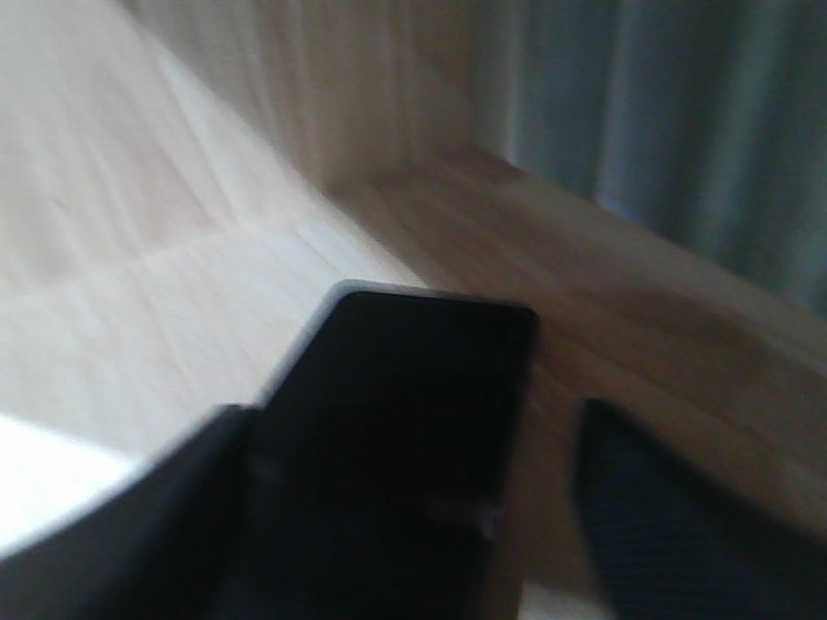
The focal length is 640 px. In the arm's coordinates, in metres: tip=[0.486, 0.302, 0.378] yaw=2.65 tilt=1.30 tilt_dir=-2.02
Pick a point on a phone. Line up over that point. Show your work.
Phone: at (383, 433)
Where the gripper would land: (440, 583)
Gap right in the image ≈ -0.016 m
Gap up in the image ≈ 0.047 m
Image right, in the arm's axes = (cos(yaw), sin(yaw)) = (cos(2.65), sin(2.65)) = (-0.882, 0.472)
Image up, in the arm's axes = (-sin(yaw), cos(yaw)) = (-0.472, -0.882)
Move = gap right · image right + gap up · image up = -0.016 · (-0.882, 0.472) + 0.047 · (-0.472, -0.882) = (-0.008, -0.049) m
Goal = tip + move = (0.486, 0.302) + (-0.008, -0.049) = (0.478, 0.253) m
Length of the move = √((-0.008)² + (-0.049)²) = 0.050 m
Lined up before moving (within 0.02 m)? 0.050 ≥ 0.02, so no
